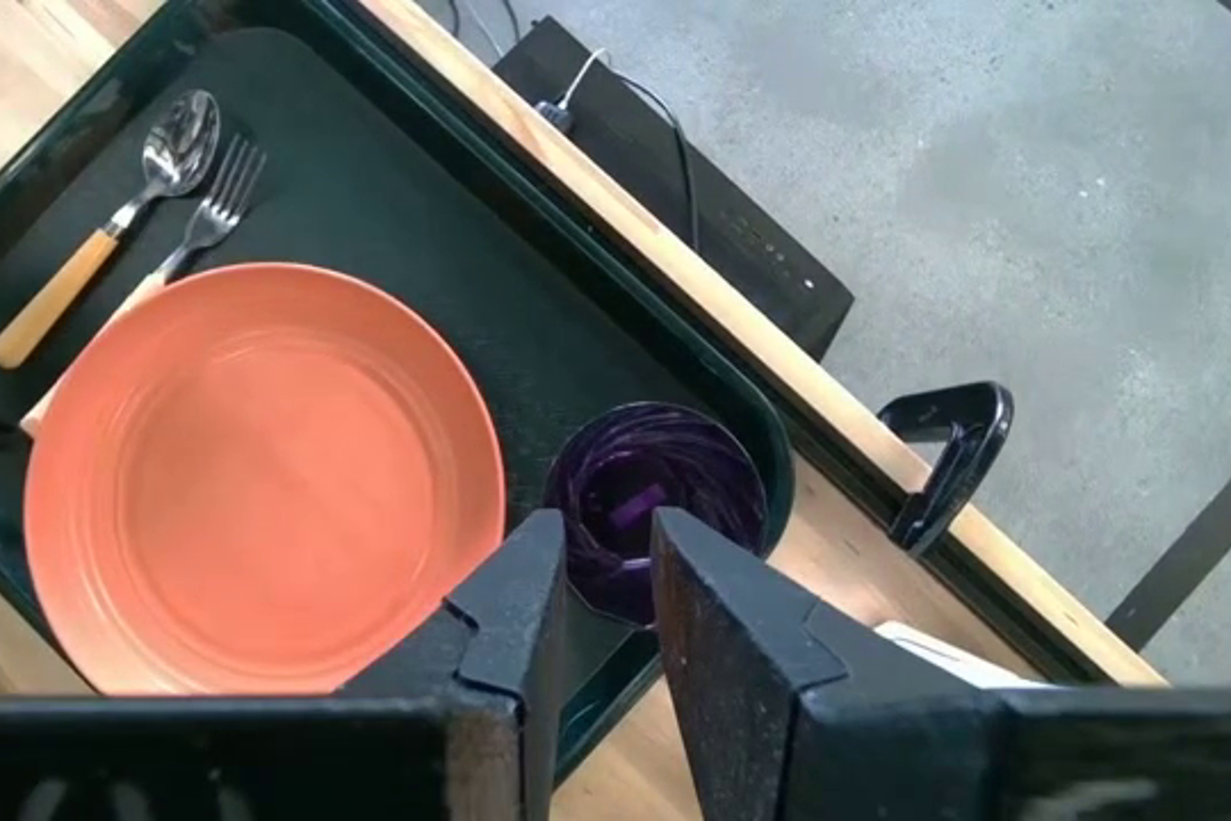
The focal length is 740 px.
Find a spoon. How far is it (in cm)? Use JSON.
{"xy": [178, 149], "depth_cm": 41.4}
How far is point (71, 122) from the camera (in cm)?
41.3
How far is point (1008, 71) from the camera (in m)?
1.305
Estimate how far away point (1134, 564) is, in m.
1.220
